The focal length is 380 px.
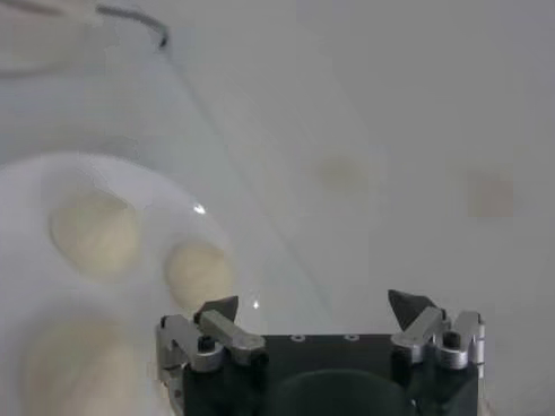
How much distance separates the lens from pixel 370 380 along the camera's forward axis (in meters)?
0.132

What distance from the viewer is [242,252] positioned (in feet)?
1.851

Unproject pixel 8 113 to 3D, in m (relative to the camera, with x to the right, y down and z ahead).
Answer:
(-0.274, -0.096, 0.399)

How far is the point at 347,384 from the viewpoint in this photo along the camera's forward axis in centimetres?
13.1

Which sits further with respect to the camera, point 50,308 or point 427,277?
point 427,277

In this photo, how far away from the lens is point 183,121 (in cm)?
64.7

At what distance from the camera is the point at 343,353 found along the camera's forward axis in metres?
0.152

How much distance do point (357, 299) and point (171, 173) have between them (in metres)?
0.362

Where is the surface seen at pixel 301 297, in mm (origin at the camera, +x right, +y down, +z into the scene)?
(40, 148, 616)

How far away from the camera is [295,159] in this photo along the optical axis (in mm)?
625

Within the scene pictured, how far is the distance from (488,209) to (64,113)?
0.568 m

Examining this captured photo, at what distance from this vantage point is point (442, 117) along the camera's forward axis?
52.0cm

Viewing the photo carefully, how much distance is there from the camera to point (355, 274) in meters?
0.622

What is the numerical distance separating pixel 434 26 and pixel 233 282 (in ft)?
1.456

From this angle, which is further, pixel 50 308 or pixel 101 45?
pixel 101 45

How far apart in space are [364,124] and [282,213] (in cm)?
20.3

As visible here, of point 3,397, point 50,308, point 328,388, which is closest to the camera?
point 328,388

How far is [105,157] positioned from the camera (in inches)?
16.65

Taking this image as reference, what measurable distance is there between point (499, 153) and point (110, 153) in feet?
1.683

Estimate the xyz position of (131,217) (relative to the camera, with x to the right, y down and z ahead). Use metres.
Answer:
(-0.162, 0.011, 0.429)

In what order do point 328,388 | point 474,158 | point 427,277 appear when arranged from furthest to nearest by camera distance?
point 427,277 > point 474,158 > point 328,388

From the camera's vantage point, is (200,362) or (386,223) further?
(386,223)

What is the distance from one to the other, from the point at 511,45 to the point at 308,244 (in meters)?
0.412
